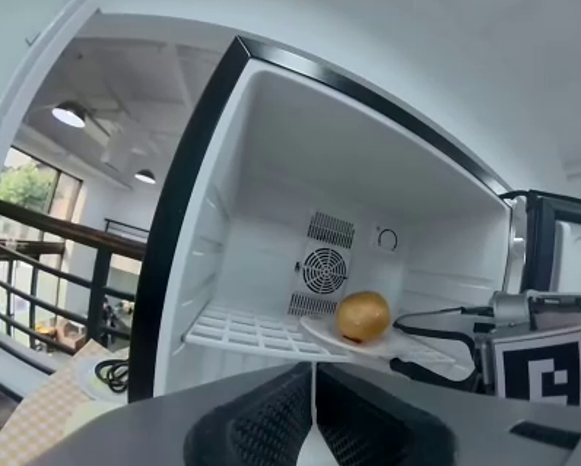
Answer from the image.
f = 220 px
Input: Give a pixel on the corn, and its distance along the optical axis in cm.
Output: I can't find the corn in this picture.
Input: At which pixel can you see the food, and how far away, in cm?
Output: <362, 317>, 24.2 centimetres
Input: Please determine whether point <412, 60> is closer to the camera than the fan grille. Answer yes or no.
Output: no
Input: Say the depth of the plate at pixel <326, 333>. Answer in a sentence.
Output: The camera is 25.3 centimetres from the plate at pixel <326, 333>.
